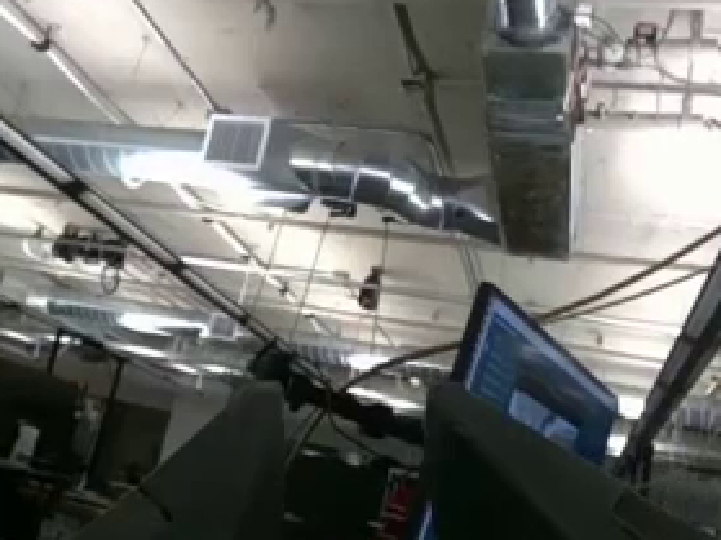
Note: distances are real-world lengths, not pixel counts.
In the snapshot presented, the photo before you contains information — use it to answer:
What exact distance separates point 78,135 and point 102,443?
1.985m

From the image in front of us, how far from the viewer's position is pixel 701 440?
5.416 m

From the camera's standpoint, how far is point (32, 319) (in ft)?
17.290

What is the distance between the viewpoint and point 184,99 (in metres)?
3.949

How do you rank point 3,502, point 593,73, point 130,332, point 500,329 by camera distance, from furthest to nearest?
point 130,332 → point 3,502 → point 593,73 → point 500,329

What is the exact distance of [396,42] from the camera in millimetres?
3283

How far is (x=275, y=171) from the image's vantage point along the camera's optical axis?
3680 mm

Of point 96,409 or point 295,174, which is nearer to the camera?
point 295,174

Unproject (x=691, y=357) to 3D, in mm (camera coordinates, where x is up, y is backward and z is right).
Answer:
(-400, -3954, 1491)

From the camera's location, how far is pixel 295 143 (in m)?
3.671

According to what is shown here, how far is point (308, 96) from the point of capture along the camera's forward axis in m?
3.744

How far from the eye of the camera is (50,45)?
12.130 ft

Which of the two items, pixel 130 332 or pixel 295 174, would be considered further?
pixel 130 332

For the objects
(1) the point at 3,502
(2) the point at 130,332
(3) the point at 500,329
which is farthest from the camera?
(2) the point at 130,332

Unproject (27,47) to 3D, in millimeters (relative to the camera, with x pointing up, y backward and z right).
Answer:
(1039, -3772, -1559)

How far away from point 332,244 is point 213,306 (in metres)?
0.861

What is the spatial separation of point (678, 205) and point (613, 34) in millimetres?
1148

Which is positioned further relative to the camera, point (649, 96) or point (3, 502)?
point (3, 502)

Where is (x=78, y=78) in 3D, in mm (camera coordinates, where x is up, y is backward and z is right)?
(923, -3926, -1362)

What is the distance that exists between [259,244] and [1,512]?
2221 mm

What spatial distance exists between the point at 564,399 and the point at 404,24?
2149 millimetres

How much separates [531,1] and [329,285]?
3233 millimetres

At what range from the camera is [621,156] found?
357.6 cm
